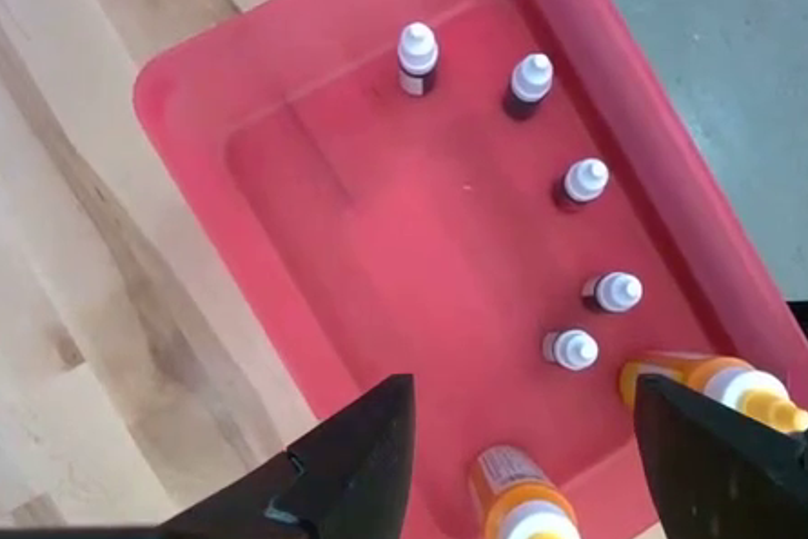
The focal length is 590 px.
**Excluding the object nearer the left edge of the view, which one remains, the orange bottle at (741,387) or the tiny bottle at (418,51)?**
The orange bottle

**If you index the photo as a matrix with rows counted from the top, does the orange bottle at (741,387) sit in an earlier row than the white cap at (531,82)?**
No

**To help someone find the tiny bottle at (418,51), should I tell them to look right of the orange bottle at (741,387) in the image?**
No

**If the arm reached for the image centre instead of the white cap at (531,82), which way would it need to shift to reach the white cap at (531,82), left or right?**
Right

